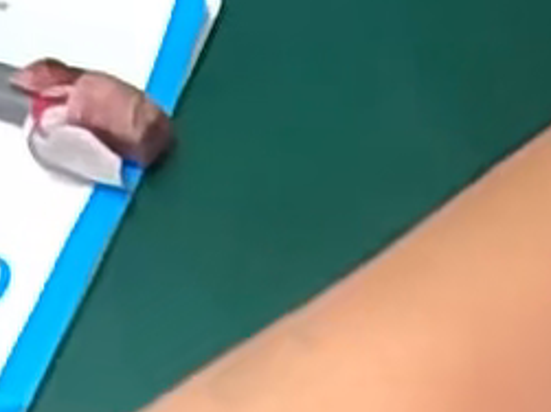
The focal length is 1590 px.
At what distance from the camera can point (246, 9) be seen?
408 millimetres

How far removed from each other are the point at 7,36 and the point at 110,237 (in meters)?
0.08

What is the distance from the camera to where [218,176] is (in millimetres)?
384

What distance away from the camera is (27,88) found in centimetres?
38.6

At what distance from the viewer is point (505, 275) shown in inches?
10.53

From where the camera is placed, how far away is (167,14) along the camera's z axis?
41.4 centimetres

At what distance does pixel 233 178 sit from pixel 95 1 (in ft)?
0.22

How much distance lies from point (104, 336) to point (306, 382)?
115 mm

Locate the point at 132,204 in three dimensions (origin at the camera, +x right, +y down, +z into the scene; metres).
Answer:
(-0.034, 0.000, 0.374)

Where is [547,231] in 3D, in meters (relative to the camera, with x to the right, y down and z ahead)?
(0.047, 0.004, 0.275)

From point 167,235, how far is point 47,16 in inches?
3.21

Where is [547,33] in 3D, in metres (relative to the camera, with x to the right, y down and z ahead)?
(0.069, -0.044, 0.403)

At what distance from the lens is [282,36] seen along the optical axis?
402 mm

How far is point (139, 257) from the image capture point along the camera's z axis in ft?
1.21

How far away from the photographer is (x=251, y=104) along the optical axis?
1.296 feet

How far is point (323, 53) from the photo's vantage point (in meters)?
0.40
